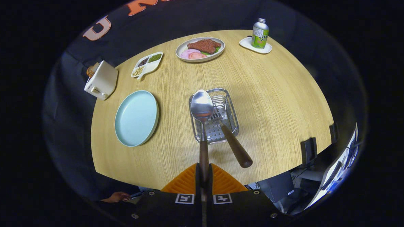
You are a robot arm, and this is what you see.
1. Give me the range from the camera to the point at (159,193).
I'd say 2.4 in.
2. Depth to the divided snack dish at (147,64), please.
Close to 16.8 in.
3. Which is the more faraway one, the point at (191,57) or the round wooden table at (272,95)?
The point at (191,57), I'd say.
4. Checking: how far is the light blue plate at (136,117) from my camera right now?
About 13.0 in.
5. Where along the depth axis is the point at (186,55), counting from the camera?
It's roughly 14.8 in from the lens.
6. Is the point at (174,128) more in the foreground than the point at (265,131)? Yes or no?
no
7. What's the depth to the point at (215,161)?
It's about 9.4 in away.
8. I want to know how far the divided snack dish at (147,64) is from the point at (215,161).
They're about 20.5 in apart.
